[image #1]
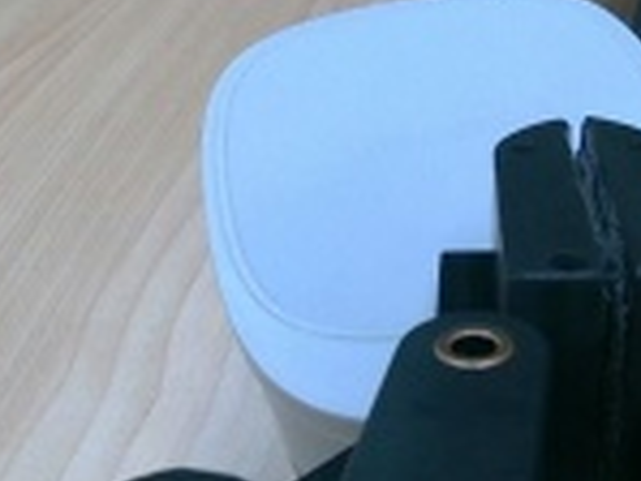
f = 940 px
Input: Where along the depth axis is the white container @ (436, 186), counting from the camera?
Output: ~127 mm.
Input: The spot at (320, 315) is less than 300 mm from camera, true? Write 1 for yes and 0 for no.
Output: 1
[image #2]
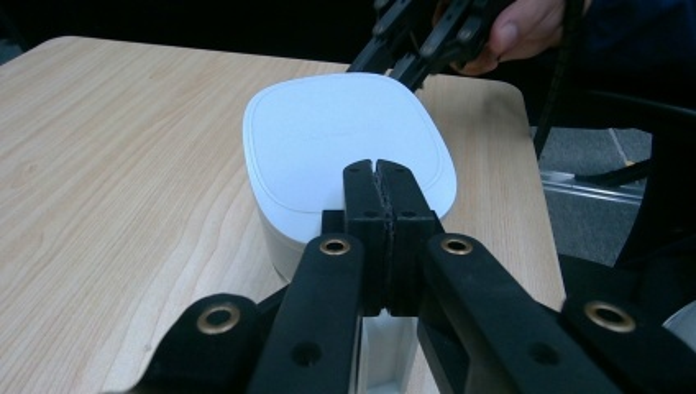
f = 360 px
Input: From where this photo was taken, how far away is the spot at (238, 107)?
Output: ~365 mm.
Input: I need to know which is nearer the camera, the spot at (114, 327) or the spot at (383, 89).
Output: The spot at (383, 89).
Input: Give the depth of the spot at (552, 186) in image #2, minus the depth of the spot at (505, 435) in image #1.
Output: 992 mm.
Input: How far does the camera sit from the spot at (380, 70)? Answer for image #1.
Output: ~144 mm.
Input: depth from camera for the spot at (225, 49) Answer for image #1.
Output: ~366 mm.
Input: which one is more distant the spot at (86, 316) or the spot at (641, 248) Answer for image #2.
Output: The spot at (641, 248).
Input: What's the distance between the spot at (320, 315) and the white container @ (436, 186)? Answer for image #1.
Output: ~25 mm.
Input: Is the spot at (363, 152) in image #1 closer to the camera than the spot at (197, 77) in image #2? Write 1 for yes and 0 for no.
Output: 1
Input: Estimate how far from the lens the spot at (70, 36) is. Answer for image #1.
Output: ~387 mm.
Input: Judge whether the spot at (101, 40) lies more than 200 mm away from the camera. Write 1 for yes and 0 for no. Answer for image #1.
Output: 1
